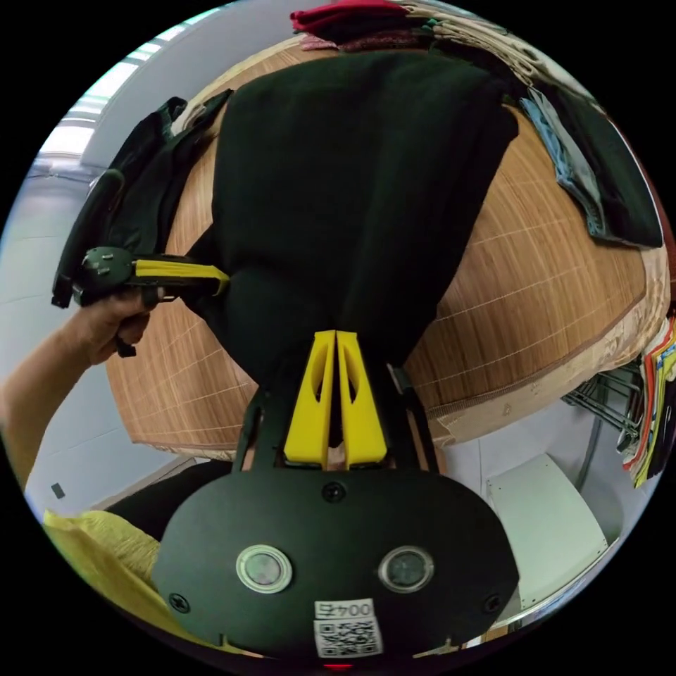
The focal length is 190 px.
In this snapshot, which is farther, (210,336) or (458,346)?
(210,336)

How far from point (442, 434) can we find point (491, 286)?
7.12 inches

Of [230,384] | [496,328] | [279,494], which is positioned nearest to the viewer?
[279,494]

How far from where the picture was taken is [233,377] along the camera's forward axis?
27.5 cm

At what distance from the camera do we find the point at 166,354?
0.34 meters

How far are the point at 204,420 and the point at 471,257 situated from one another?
0.49 meters

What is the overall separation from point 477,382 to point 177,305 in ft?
1.69

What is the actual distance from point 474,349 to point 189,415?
0.52 m

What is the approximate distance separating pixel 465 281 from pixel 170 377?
0.56 meters

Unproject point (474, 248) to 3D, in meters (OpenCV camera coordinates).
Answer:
(0.151, -0.104, 0.167)

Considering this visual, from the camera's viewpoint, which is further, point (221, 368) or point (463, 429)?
point (221, 368)

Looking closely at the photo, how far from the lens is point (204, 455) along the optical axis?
0.34 m

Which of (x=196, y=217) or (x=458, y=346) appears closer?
(x=458, y=346)

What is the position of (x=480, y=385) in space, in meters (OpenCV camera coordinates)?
(0.162, 0.046, 0.182)

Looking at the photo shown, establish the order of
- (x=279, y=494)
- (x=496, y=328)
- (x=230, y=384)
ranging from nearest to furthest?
(x=279, y=494) → (x=496, y=328) → (x=230, y=384)

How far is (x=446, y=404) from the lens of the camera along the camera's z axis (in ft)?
0.65

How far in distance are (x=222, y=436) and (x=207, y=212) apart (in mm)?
423

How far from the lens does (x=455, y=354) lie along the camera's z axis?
7.42 inches

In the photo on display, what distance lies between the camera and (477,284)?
0.562 ft

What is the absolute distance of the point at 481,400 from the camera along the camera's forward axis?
18.3cm

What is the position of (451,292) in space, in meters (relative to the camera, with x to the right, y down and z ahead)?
(0.121, -0.055, 0.183)

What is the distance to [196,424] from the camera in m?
0.33

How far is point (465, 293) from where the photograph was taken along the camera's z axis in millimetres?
177
